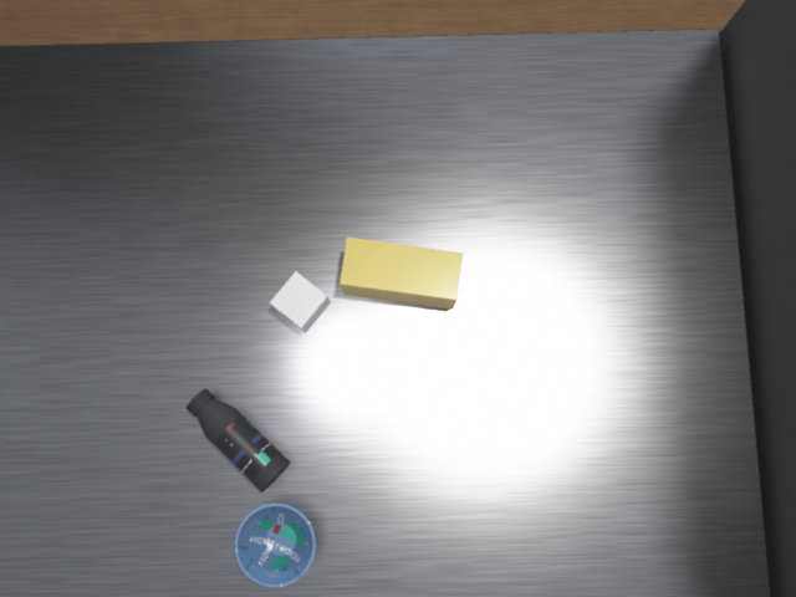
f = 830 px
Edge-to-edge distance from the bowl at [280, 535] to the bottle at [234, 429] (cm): 1.8
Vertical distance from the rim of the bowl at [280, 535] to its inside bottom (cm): 4.3
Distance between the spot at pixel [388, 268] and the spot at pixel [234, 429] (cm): 23.5
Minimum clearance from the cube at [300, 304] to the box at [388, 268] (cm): 1.7
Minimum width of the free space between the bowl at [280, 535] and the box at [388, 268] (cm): 23.3
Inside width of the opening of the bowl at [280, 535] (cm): 7.8
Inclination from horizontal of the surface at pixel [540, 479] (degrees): 0
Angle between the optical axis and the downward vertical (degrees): 9
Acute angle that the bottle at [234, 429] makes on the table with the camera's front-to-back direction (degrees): 45
